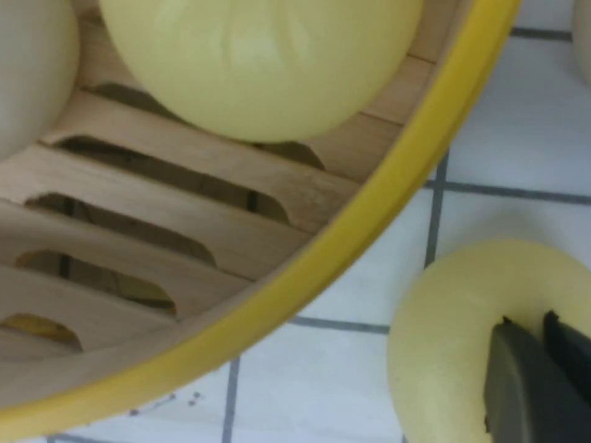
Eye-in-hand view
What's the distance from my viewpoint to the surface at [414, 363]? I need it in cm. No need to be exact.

12 cm

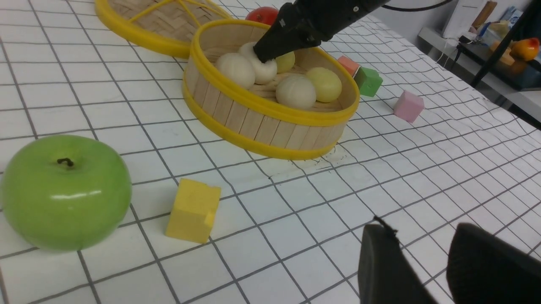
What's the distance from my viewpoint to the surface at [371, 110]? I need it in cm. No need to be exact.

62 cm

